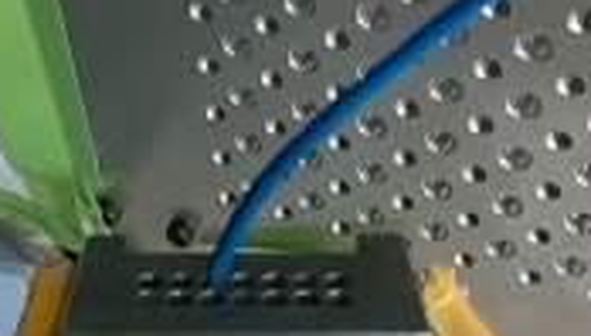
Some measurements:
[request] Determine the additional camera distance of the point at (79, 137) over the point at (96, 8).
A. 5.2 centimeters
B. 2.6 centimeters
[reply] A
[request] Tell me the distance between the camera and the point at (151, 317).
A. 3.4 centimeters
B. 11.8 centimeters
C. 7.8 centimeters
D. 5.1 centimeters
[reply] B
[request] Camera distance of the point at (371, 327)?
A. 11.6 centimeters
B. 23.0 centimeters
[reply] A
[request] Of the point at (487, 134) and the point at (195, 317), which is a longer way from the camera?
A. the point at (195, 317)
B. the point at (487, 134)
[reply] B
